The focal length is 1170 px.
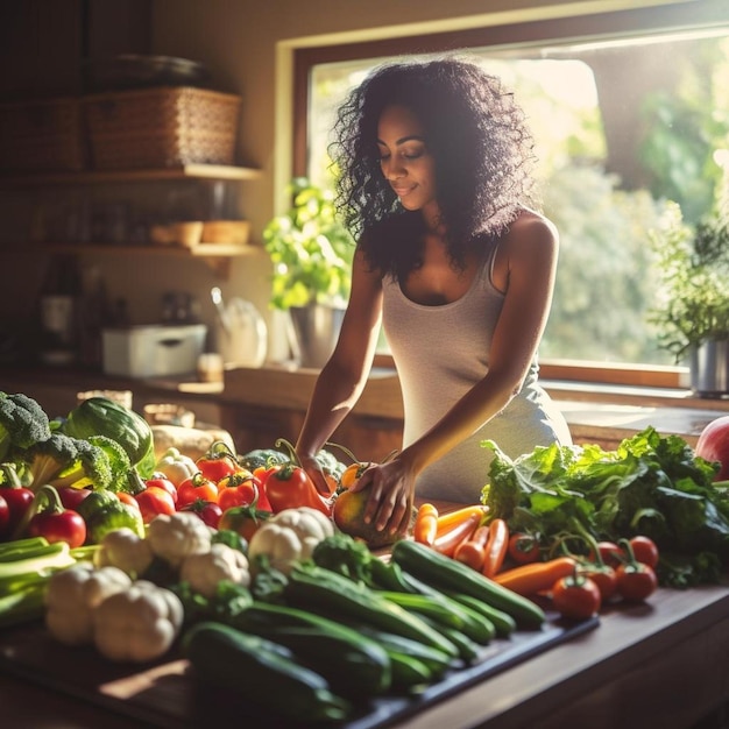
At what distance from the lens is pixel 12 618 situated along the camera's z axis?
1435 mm

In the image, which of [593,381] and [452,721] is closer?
[452,721]

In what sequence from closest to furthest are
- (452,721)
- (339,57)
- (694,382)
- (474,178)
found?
1. (452,721)
2. (474,178)
3. (694,382)
4. (339,57)

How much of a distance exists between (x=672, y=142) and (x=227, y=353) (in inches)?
69.4

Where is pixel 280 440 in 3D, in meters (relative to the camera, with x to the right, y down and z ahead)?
(-0.15, 0.13, 2.03)

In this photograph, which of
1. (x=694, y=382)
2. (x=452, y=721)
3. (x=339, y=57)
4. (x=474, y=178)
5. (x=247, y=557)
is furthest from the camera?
(x=339, y=57)

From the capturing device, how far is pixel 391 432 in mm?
3666

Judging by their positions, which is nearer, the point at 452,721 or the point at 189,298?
the point at 452,721

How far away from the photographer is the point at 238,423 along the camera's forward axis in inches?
160

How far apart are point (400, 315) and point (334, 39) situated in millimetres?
2185

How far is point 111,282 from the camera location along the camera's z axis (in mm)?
4984

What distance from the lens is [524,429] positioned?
2398mm

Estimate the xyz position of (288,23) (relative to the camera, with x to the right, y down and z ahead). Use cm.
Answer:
(-28, -126, 432)

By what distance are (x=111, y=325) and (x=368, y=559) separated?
11.9 ft

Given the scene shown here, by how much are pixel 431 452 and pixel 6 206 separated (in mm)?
3859

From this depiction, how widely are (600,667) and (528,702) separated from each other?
15 centimetres

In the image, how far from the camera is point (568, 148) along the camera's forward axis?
3.93m

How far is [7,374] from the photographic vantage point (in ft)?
15.4

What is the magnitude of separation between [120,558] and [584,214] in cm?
275

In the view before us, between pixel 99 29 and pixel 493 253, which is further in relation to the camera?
pixel 99 29

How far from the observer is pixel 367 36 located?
4191 mm

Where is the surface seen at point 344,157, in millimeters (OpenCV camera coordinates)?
(-43, -436, 2467)

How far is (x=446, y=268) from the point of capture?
2.36 meters
